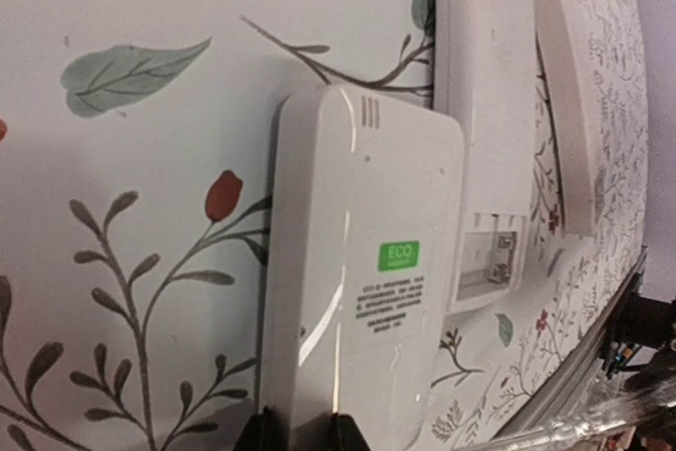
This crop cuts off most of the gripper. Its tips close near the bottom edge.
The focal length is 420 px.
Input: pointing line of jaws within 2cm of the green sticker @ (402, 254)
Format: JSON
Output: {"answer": false}
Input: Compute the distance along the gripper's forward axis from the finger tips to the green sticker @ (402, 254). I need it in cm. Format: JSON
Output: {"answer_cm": 2.3}
